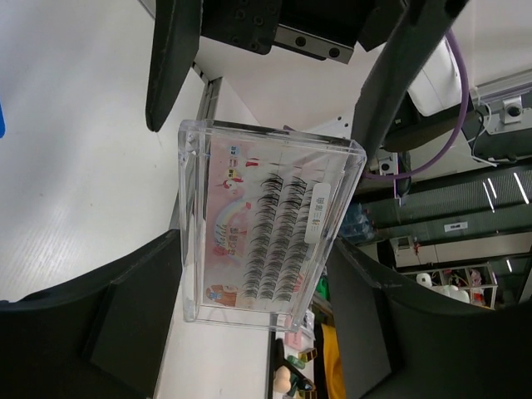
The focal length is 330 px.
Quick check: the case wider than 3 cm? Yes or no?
Yes.
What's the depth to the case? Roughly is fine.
Around 12 cm.
